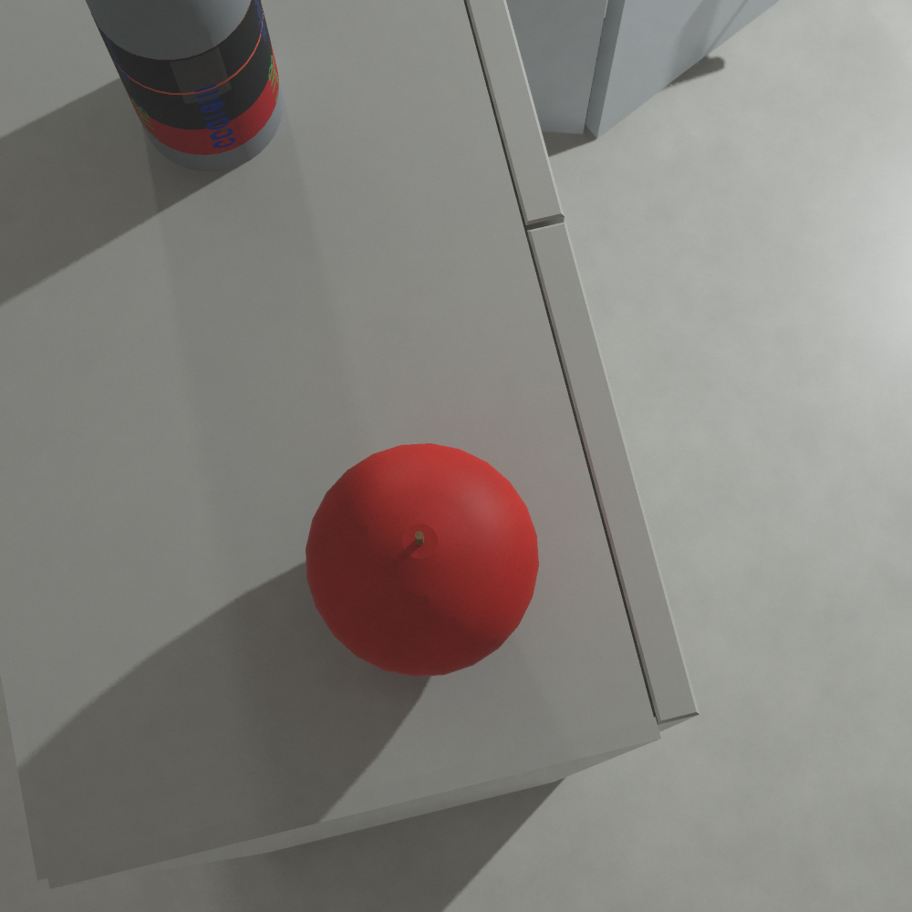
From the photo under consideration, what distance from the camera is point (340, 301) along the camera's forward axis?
0.561 metres

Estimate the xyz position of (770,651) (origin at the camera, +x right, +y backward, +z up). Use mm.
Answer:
(221, -1143, -138)

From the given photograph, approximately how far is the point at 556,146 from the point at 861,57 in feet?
0.805

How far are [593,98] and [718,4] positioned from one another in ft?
0.358

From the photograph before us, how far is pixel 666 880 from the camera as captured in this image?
1.109 metres

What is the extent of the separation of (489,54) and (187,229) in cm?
12.5

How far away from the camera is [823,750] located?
1.128 metres

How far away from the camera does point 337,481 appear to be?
1.641 ft

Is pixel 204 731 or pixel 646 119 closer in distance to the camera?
pixel 204 731

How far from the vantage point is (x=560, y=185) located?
1220 mm

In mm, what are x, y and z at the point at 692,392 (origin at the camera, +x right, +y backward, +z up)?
(173, -1185, 46)

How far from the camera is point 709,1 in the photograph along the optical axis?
1.135 metres

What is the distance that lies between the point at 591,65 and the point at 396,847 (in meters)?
0.555

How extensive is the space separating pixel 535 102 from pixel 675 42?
10.8 cm

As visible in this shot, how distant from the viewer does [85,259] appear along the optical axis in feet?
1.850

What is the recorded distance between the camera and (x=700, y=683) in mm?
1138

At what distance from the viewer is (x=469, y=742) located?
527 mm

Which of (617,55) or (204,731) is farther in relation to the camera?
(617,55)

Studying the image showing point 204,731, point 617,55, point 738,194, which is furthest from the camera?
point 738,194

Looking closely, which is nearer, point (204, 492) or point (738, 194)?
point (204, 492)

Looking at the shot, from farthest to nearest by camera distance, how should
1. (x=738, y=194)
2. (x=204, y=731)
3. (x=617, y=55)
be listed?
(x=738, y=194)
(x=617, y=55)
(x=204, y=731)

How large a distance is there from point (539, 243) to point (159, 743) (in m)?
0.213

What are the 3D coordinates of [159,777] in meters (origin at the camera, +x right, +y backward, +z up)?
(-0.096, -0.525, -0.104)
